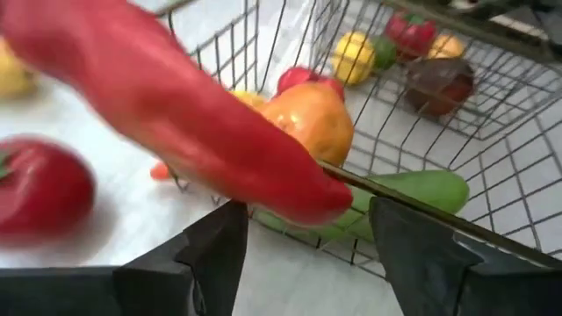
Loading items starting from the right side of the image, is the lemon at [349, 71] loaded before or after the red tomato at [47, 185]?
Before
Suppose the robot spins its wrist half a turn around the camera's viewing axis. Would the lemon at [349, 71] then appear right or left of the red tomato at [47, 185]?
Left
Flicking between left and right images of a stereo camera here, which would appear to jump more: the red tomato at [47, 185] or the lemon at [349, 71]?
The red tomato
